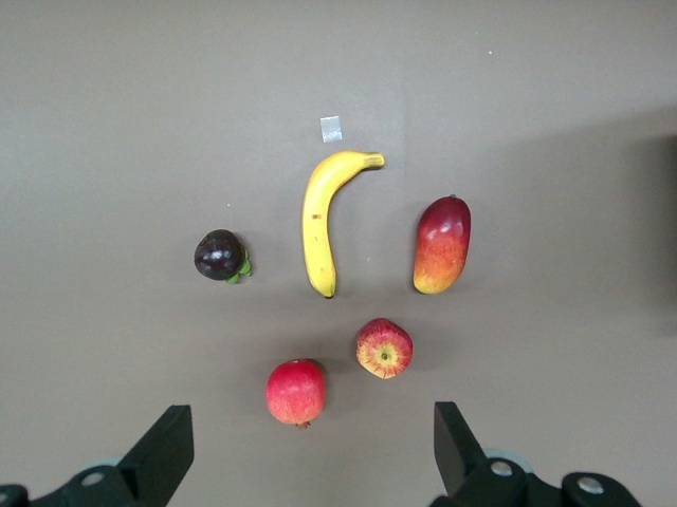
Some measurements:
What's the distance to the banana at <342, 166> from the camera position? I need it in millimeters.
approximately 487 mm
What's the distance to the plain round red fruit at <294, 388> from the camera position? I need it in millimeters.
approximately 497 mm
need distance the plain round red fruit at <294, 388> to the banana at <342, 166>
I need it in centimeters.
approximately 27.4 cm
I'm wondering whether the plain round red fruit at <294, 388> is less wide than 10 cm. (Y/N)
Y
